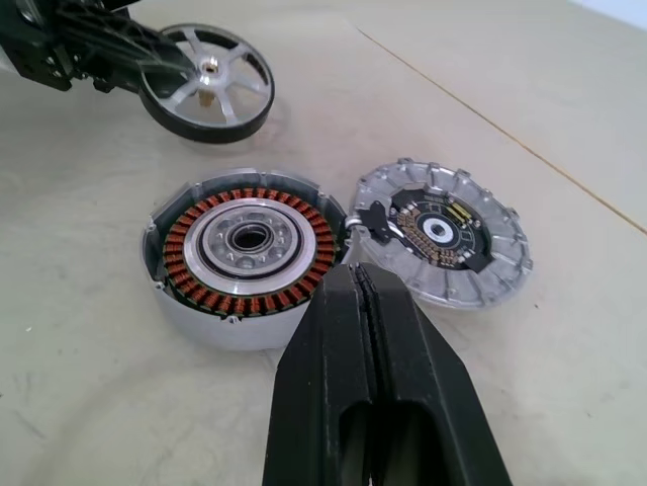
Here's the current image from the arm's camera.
**Looking from the camera, how much further away is the spot at (511, 163) than the spot at (272, 235)?**
About 8.6 cm.

**How far from the spot at (227, 278) is the spot at (442, 376)?**
About 12.2 cm.

**What's the depth of the spot at (442, 376) in this frame?**
About 6.2 cm.

**Say the depth of the spot at (227, 278).**
About 16.8 cm.

**Give me the direct distance from the spot at (453, 382) to the spot at (181, 248).**
About 14.7 cm.

